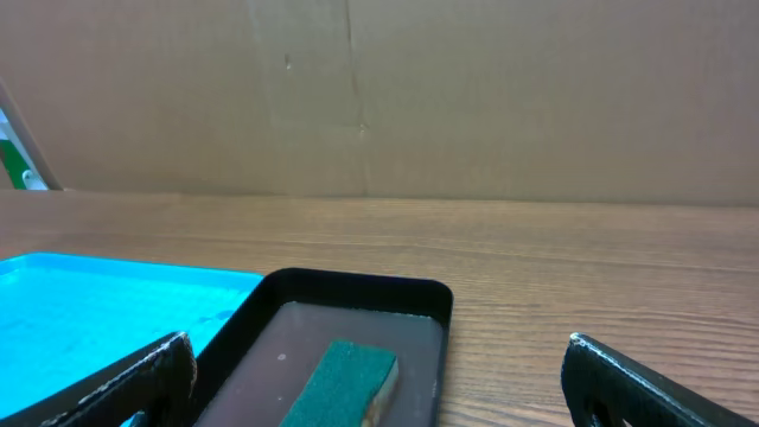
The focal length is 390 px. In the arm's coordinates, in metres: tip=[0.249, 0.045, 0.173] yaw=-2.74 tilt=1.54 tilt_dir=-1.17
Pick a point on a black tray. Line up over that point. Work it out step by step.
Black tray: pixel (259, 357)
Going straight down, the gripper lands: below the picture
Gap right in the picture ≈ -0.116 m
Gap up in the picture ≈ 0.176 m
Picture right, in the arm's axes = (cos(yaw), sin(yaw)) = (cos(-2.74), sin(-2.74)) = (-0.920, -0.391)
Picture up, in the arm's axes = (-sin(yaw), cos(yaw)) = (0.391, -0.920)
Move = gap right * picture right + gap up * picture up = -0.116 * (-0.920, -0.391) + 0.176 * (0.391, -0.920) = (0.176, -0.117) m
New position = tip + move = (0.249, 0.045) + (0.176, -0.117) = (0.425, -0.072) m
Length of the move = sqrt(0.176^2 + (-0.117)^2) = 0.211 m
Lined up before the move (within 0.02 m)? 0.211 >= 0.02, so no
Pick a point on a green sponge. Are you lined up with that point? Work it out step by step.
Green sponge: pixel (344, 399)
Going straight down, the gripper lands: below the picture
Gap right in the picture ≈ -0.031 m
Gap up in the picture ≈ 0.108 m
Picture right, in the arm's axes = (cos(yaw), sin(yaw)) = (cos(-2.74), sin(-2.74)) = (-0.920, -0.391)
Picture up, in the arm's axes = (-sin(yaw), cos(yaw)) = (0.391, -0.920)
Move = gap right * picture right + gap up * picture up = -0.031 * (-0.920, -0.391) + 0.108 * (0.391, -0.920) = (0.071, -0.087) m
New position = tip + move = (0.249, 0.045) + (0.071, -0.087) = (0.320, -0.042) m
Length of the move = sqrt(0.071^2 + (-0.087)^2) = 0.112 m
Lined up (within 0.02 m)? 0.112 >= 0.02, so no
